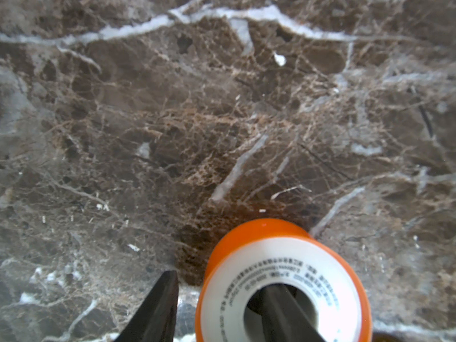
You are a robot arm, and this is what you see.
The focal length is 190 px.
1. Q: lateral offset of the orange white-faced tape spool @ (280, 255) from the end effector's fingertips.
Should be 2.5 cm to the right.
